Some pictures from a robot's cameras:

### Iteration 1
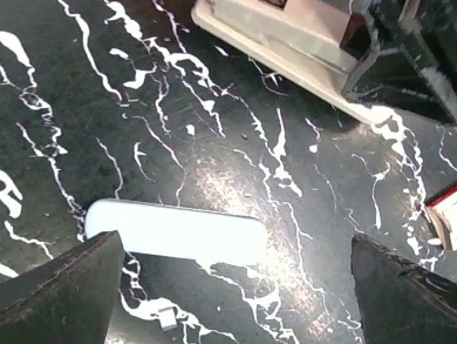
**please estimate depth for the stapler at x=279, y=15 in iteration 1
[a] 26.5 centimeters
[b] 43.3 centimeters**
[a]

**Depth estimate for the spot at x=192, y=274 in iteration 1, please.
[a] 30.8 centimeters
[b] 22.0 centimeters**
[a]


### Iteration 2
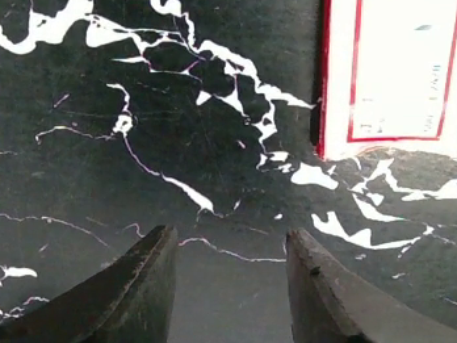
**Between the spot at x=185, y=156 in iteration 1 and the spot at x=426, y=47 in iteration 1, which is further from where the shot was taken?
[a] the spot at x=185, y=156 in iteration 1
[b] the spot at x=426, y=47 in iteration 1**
[a]

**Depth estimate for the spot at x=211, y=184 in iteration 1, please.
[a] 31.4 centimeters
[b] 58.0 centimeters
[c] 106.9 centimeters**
[a]

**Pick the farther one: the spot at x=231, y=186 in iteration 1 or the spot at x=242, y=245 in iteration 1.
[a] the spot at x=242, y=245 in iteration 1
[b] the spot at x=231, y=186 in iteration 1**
[b]

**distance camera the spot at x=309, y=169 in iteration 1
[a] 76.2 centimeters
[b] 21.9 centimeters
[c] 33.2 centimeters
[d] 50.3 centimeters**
[c]

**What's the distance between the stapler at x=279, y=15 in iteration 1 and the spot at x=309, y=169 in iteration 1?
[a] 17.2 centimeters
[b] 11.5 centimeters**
[b]

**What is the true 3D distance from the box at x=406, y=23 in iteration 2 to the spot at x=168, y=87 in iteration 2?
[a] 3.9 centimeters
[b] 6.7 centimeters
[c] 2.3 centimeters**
[b]

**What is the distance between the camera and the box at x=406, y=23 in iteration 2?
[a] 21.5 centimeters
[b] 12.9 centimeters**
[b]

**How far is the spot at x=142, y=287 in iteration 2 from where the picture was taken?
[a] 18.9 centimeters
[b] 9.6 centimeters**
[b]

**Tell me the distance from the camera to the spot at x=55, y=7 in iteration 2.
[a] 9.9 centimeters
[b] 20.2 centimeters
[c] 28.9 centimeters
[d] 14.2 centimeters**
[d]

